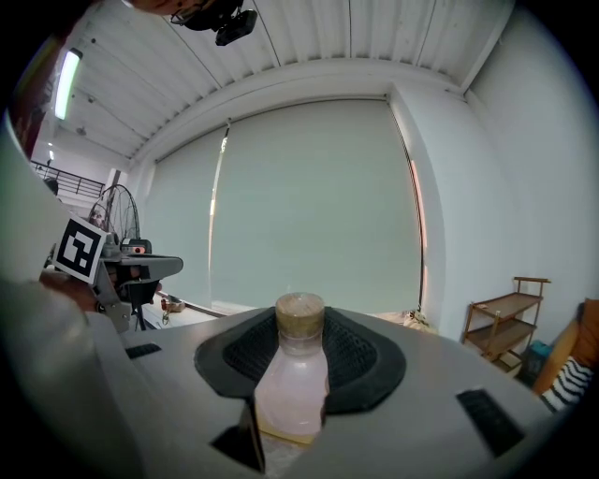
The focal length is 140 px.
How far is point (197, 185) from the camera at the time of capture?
1287 millimetres

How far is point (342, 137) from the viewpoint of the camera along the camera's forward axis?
100.0 cm

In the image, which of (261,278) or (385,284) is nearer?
(385,284)

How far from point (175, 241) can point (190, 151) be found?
3.874ft

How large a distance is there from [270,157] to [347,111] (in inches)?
33.04

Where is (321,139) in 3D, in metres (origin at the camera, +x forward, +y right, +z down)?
(1.033, 0.179, -0.792)

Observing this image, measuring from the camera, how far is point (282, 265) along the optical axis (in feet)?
3.339

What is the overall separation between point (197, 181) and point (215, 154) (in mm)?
353

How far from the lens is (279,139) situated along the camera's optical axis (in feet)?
3.649

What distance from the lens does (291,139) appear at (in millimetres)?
1088

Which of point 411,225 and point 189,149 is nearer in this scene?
point 411,225

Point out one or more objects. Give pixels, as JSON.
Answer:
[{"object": "small clear bottle", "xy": [291, 383]}]

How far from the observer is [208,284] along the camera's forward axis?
3.799 feet

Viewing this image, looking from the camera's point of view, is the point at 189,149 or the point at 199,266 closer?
the point at 199,266

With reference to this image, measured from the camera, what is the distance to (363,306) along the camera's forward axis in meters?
0.878

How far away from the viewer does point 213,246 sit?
116.5 cm

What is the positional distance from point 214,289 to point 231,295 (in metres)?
0.198

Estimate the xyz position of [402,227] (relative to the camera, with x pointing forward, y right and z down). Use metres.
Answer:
(0.868, 0.728, -0.053)
